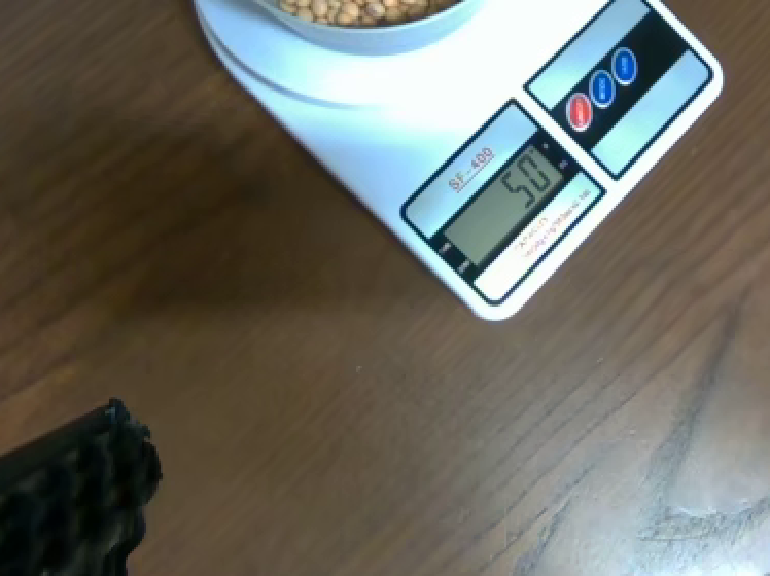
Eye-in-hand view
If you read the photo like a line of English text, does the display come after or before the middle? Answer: After.
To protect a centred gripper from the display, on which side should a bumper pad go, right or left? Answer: Right.
